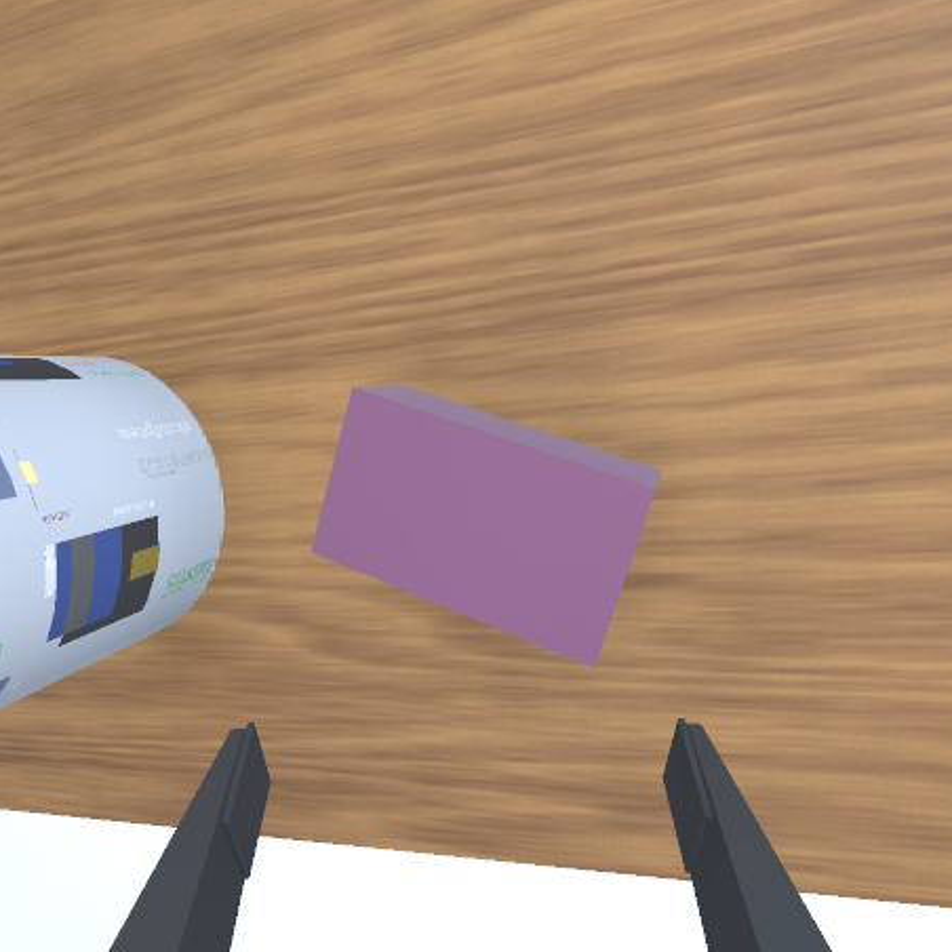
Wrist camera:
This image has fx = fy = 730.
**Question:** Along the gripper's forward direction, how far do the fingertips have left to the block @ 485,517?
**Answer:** 0.033 m more.

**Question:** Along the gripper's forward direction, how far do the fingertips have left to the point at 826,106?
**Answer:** 0.074 m more.

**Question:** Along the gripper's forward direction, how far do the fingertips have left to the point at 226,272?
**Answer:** 0.097 m more.

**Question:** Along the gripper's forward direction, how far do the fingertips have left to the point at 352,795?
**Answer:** 0.027 m more.

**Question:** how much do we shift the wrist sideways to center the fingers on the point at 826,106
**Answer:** 0.067 m right.

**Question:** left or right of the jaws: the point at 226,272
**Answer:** Left, no doubt.

